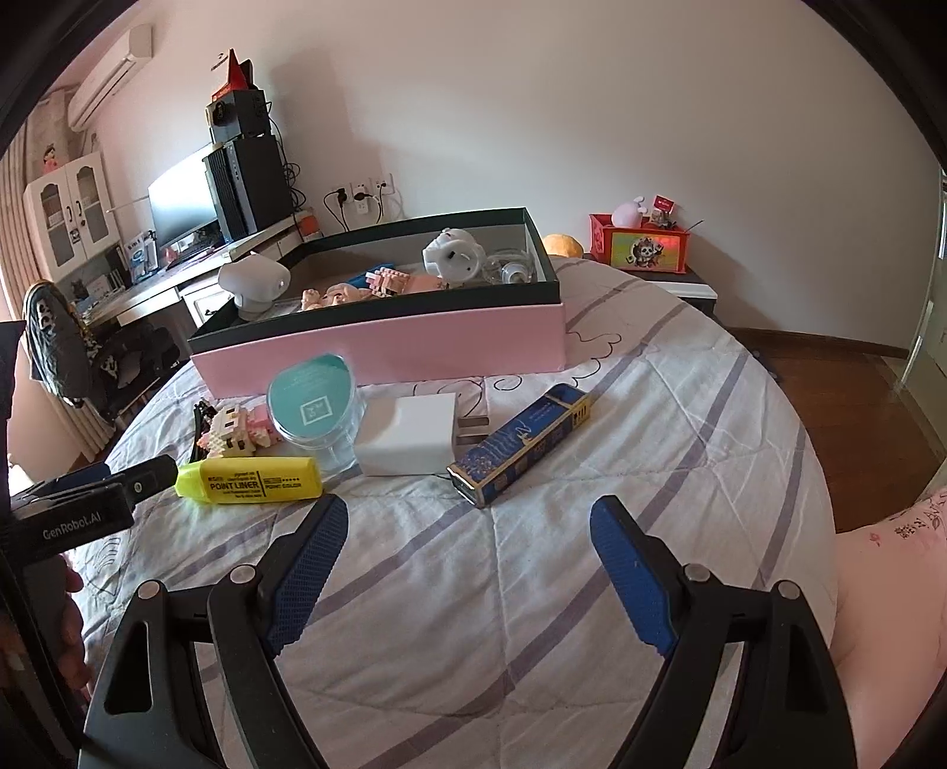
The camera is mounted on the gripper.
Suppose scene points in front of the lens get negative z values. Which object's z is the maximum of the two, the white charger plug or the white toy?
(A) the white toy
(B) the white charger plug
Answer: B
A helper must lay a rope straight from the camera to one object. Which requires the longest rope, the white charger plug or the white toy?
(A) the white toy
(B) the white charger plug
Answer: A
